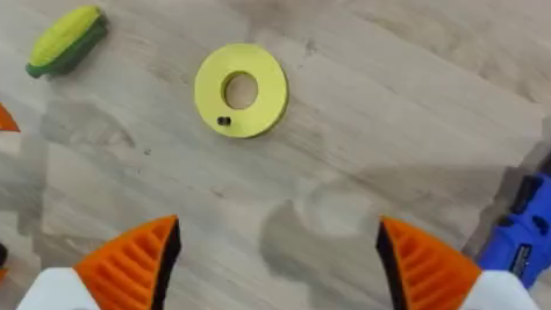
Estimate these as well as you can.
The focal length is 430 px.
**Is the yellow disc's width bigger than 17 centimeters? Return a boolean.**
false

